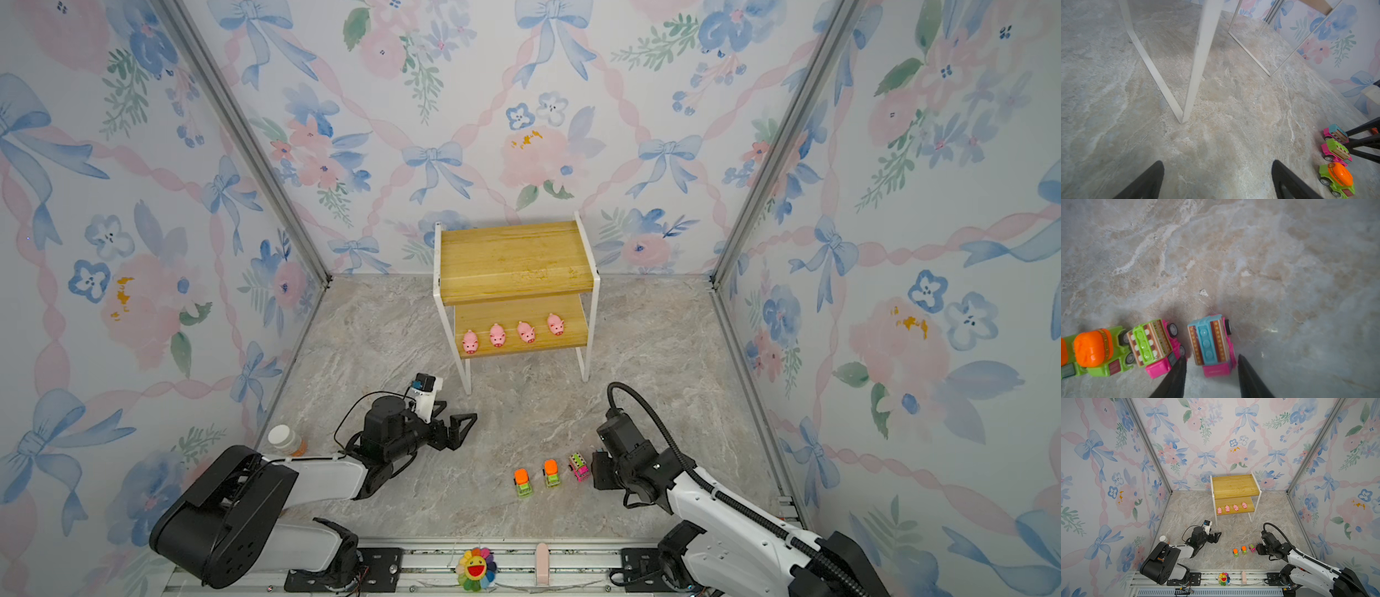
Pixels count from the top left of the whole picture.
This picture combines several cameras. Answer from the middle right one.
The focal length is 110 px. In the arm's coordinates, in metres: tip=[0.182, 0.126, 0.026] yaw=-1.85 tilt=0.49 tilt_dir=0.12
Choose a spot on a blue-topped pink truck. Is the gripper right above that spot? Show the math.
Blue-topped pink truck: pixel (1209, 342)
Where the gripper would land: (1210, 361)
Offset right in the picture ≈ 0.002 m
Offset up in the picture ≈ 0.022 m
Picture right, in the arm's axes = (cos(yaw), sin(yaw)) = (cos(-1.85), sin(-1.85)) = (-0.276, -0.961)
Picture up, in the arm's axes = (-sin(yaw), cos(yaw)) = (0.961, -0.276)
Move = offset right × picture right + offset up × picture up = 0.002 × (-0.276, -0.961) + 0.022 × (0.961, -0.276) = (0.021, -0.008) m
New position = tip + move = (0.182, 0.126) + (0.021, -0.008) = (0.203, 0.118) m
Length of the move = √(0.021² + (-0.008)²) = 0.022 m
Lined up (within 0.02 m)? 0.022 ≥ 0.02, so no
